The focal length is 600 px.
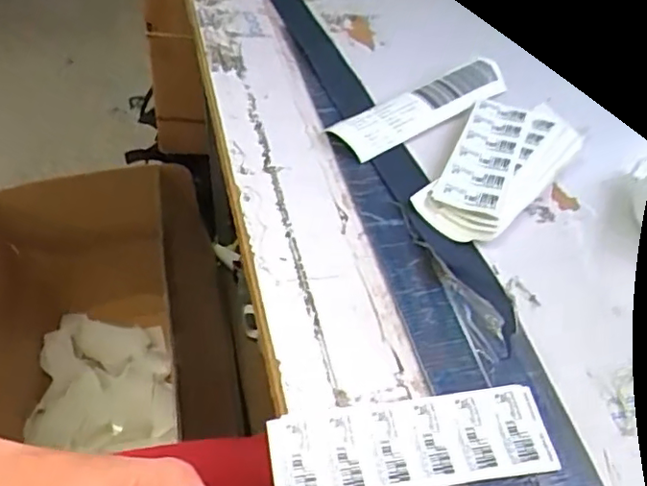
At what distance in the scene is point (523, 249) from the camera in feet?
1.476

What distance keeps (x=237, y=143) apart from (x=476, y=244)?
220mm

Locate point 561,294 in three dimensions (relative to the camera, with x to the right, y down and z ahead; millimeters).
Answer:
(170, 37, 428)

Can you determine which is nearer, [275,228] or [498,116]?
[275,228]

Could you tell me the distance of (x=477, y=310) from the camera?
0.409 metres

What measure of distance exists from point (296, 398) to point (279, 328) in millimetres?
53

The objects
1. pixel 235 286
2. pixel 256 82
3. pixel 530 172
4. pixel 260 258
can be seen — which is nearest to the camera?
pixel 260 258

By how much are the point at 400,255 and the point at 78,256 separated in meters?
0.787

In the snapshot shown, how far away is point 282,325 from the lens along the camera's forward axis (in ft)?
1.308

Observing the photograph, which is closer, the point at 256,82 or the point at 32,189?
the point at 256,82

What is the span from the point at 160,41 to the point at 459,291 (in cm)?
68.8

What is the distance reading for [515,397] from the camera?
0.365 metres

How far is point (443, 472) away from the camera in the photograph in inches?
13.11

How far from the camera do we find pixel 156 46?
37.08 inches

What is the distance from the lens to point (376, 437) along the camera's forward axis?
339 mm

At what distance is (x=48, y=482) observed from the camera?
225 mm

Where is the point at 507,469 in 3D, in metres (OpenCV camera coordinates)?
(0.104, 0.128, 0.337)

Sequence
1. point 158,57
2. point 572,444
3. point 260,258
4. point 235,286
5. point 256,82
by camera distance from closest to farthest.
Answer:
point 572,444
point 260,258
point 256,82
point 158,57
point 235,286

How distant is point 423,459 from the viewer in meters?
0.336

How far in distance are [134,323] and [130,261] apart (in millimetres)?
174

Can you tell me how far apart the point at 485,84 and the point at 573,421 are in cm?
33.8

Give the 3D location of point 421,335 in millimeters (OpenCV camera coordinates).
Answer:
(66, 62, 398)
